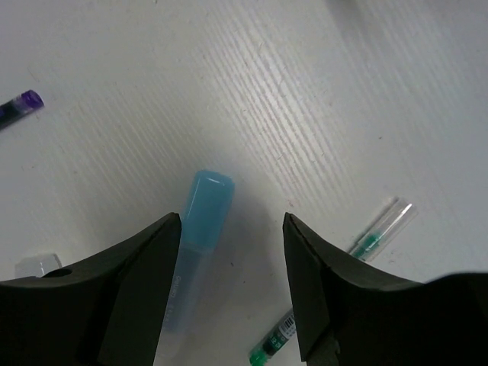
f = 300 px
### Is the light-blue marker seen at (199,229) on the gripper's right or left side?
left

